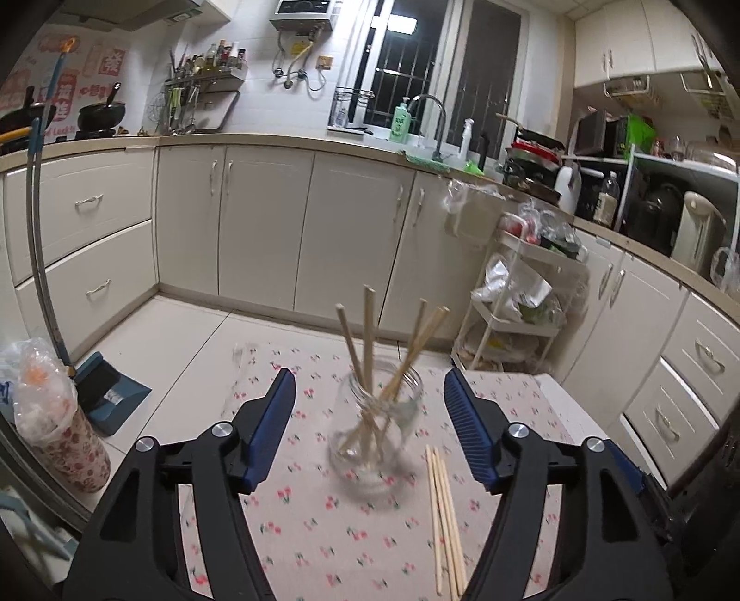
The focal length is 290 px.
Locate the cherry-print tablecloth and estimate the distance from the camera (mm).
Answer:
[314,523], 203 mm

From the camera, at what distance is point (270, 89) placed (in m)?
1.22

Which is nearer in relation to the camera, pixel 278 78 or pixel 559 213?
pixel 559 213

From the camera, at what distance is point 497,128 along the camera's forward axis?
4.577 ft

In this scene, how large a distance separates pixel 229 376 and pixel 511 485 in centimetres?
100.6

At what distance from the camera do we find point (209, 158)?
2.991ft

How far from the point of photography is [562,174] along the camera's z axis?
1.05 metres

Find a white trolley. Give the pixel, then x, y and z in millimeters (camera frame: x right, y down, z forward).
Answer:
[508, 301], at (481, 1, 888)

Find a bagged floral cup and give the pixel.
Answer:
(60, 435)

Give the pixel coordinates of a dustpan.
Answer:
(108, 389)

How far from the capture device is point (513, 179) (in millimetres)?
1044

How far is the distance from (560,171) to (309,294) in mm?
1344

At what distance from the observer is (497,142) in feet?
4.71

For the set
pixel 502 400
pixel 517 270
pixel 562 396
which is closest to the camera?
pixel 502 400

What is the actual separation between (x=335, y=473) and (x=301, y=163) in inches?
38.97

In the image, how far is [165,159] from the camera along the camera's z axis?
0.89 metres

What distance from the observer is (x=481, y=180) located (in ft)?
3.09

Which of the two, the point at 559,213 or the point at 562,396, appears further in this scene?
the point at 559,213

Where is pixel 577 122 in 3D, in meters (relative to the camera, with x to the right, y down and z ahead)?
(1.262, -1.070, 1.099)

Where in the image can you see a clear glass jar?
[374, 430]

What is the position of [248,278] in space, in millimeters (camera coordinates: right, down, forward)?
(-517, -96, 1155)

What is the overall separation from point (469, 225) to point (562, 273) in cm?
41.7
